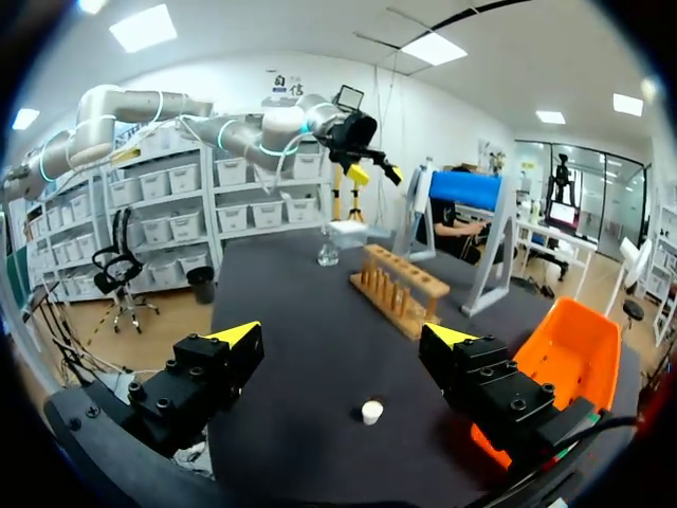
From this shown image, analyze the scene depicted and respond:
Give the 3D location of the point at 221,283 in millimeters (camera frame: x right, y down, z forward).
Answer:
(-315, 94, 515)

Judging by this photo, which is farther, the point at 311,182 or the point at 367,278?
the point at 311,182

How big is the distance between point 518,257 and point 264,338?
3.492m

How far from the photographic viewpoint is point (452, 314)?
38.2 centimetres

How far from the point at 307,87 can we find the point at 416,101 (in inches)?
66.03

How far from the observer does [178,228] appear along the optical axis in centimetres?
154.9

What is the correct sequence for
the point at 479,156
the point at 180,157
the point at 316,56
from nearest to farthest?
the point at 180,157 → the point at 316,56 → the point at 479,156

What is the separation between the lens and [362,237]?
2.551ft

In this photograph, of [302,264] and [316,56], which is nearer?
[302,264]

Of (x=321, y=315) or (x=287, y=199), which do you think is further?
(x=287, y=199)

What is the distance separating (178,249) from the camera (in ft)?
6.180

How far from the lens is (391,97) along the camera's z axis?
8.426 feet

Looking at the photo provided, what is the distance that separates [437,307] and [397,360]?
17.1 centimetres

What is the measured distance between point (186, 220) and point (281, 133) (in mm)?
1613

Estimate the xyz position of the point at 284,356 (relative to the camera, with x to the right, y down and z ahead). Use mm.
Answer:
(-89, 165, 301)

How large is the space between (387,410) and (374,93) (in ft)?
10.468

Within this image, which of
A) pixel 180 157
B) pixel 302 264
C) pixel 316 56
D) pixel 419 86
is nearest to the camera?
pixel 302 264

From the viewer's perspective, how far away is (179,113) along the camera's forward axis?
507mm

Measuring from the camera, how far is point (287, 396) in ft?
0.756

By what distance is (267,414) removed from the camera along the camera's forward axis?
0.654 ft

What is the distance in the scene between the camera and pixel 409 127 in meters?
2.817

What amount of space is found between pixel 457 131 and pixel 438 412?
4214 millimetres

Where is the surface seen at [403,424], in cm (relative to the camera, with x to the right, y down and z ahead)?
(6.8, 20.1, 18.6)
